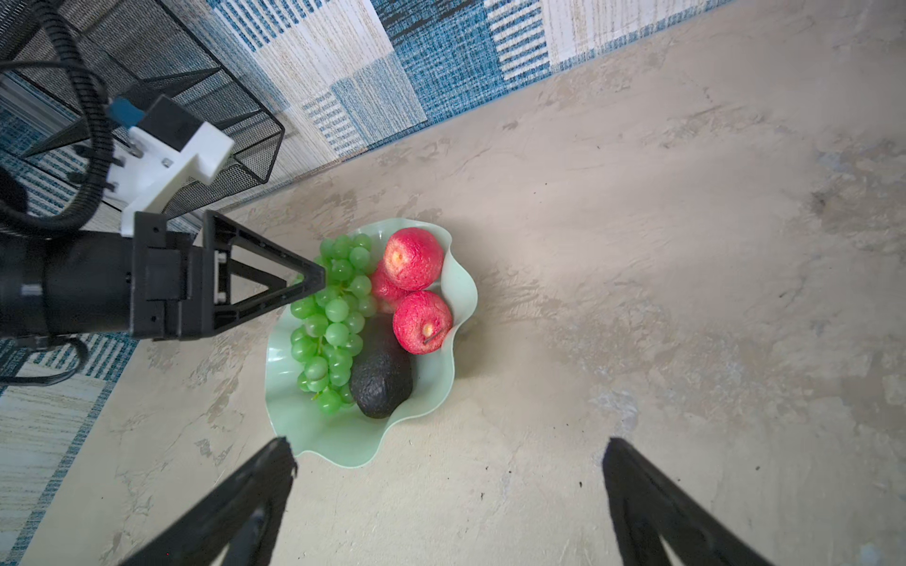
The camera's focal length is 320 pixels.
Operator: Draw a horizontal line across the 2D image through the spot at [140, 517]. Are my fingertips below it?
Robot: No
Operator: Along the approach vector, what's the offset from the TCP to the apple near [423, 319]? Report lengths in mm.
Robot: 176 mm
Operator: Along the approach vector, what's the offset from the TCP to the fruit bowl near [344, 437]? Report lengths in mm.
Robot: 122 mm
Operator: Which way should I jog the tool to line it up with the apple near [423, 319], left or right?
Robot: Left
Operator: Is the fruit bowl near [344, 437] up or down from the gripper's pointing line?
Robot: Down
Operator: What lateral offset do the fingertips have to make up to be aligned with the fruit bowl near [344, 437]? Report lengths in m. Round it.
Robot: Left by 0.08 m
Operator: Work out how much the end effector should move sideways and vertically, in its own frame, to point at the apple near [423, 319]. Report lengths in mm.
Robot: Left by 19 mm, down by 69 mm
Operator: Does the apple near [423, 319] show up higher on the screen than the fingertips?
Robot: Yes
